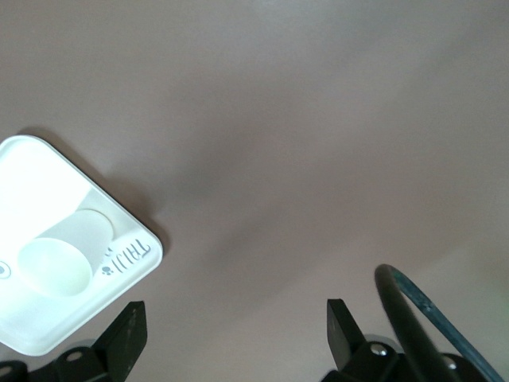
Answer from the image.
range to the cup from gripper tips ... 0.254 m
